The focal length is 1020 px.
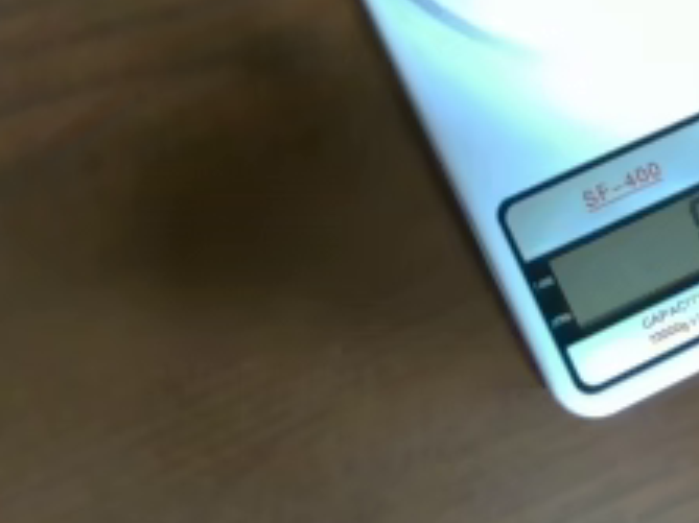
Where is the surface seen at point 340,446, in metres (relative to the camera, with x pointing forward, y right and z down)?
(0.277, -0.002, 0.050)

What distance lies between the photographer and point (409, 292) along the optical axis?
0.28m

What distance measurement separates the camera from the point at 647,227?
26.1cm

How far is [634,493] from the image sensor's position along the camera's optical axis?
26.5cm

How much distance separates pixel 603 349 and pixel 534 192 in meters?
0.04

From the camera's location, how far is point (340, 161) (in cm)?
29.5

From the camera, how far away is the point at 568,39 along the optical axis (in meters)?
0.27

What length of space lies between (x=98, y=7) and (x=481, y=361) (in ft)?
0.49

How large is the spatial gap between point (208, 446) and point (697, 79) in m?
0.16

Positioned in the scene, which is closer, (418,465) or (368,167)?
(418,465)

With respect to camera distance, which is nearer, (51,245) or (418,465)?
(418,465)

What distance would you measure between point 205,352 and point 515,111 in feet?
0.35

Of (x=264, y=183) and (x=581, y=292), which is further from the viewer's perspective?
(x=264, y=183)

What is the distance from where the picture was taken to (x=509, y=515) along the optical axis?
0.27m

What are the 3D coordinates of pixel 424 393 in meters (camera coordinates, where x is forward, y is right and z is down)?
(0.278, 0.021, 0.036)

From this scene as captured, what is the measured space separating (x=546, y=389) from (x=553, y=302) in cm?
2.8

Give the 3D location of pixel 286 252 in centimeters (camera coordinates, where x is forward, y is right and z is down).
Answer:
(29.1, -1.6, -0.2)

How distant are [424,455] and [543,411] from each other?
3.4cm

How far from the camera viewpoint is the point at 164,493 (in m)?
0.28

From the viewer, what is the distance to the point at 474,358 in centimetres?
27.8

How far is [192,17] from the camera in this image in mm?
310
